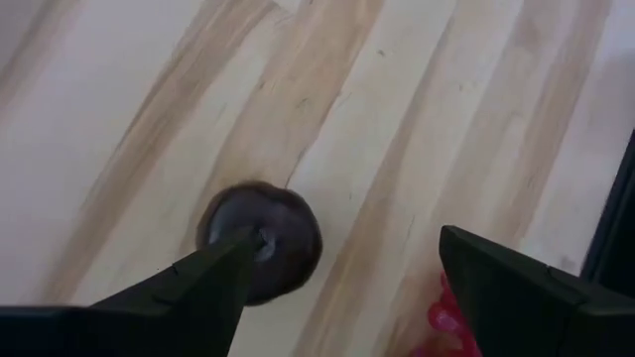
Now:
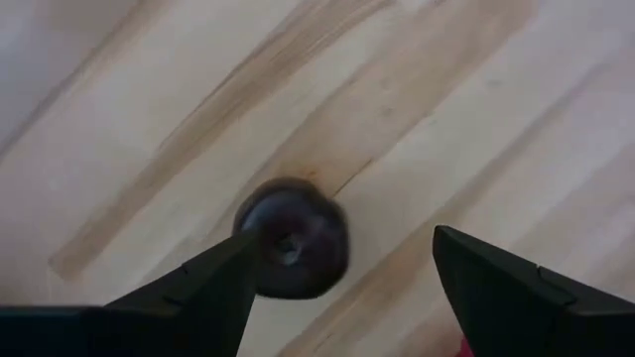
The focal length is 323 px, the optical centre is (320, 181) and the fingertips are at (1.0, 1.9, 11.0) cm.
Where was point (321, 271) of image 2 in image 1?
[299, 258]
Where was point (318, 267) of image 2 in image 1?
[295, 255]
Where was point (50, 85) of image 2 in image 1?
out of view
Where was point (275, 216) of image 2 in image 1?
[240, 213]
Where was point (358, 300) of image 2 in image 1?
[341, 283]
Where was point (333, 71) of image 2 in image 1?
[242, 79]
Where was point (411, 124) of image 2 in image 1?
[327, 107]
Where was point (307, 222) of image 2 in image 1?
[271, 214]
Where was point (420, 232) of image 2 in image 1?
[367, 203]
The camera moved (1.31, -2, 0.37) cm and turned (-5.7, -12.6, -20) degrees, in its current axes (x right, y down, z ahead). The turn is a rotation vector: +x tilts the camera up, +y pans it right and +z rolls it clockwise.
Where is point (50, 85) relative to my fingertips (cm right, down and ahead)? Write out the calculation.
Same point in image 1: out of view, so can't triangulate
Depth ≈ 16.4 cm
Right of the camera ≈ -13.9 cm
Down from the camera ≈ -4.9 cm
Offset = (right, down, depth) - fingertips = (-13.9, -4.9, 16.4) - (1.0, 1.9, 11.0) = (-14.9, -6.8, 5.4) cm
Between the fingers? no
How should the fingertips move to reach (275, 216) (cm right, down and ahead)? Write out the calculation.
Same point in image 1: (240, 213)
Lens distortion: small
Corrected for the turn = (240, 213) rotated by (5.7, 12.6, 20) degrees = (311, 165)
Parallax in y = 165 - 216 = -51 px
Pixels from centre = 165 - 181 = -16 px
Depth = (focal length × move down - pixels from centre × move ahead) / parallax = (323 × (-2) - (-16) × 0.37) / (-51) = (-646 - (-5.92)) / (-51) = -640.08 / (-51) = 12.6 cm
Right of the camera = (x - centre x) × depth / focal length = (275 - 320) × 12.6 / 323 = -1.8 cm
Down from the camera = (y - centre y) × depth / focal length = (216 - 181) × 12.6 / 323 = 1.4 cm
Offset = (right, down, depth) - fingertips = (-1.8, 1.4, 12.6) - (1.0, 1.9, 11.0) = (-2.8, -0.5, 1.6) cm
Between the fingers? no
